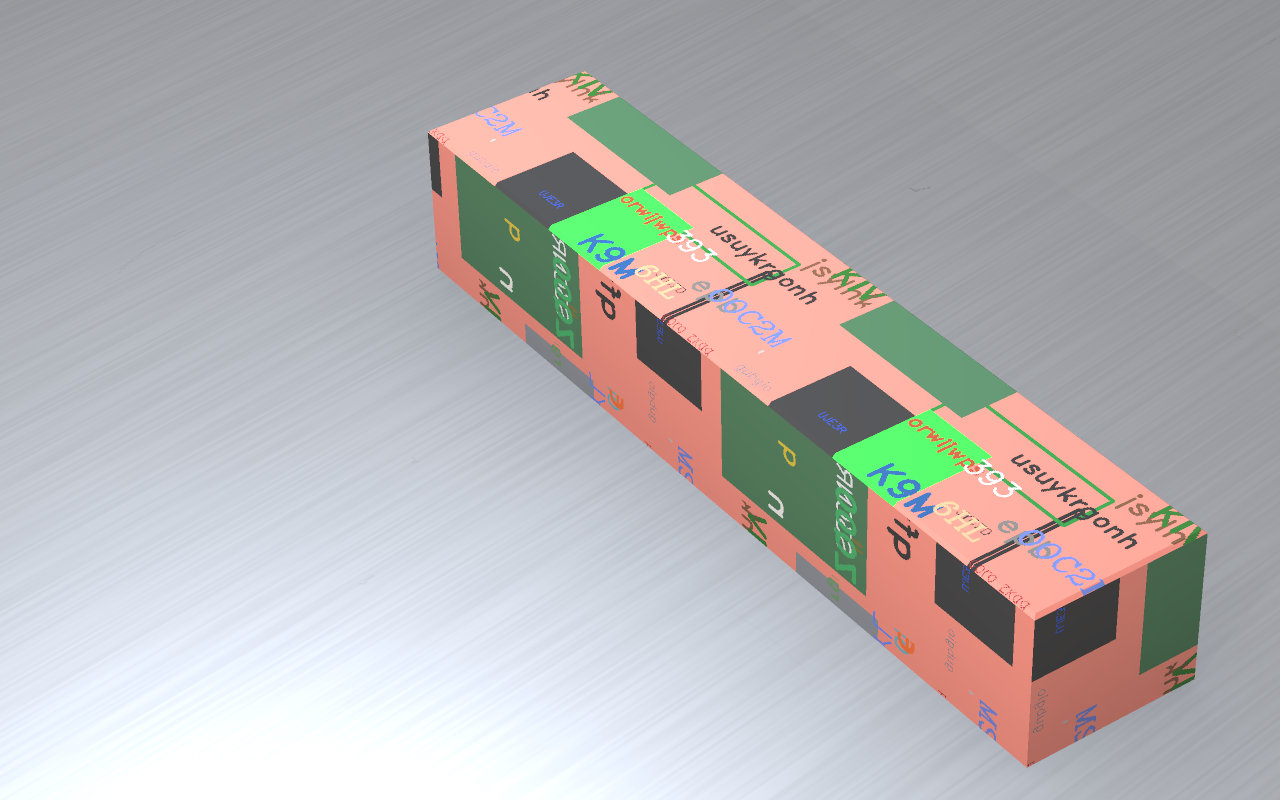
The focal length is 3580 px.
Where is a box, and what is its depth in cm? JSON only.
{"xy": [823, 417], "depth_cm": 70.3}
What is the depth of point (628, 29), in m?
0.897
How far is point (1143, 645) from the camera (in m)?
0.679
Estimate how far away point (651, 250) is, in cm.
75.1
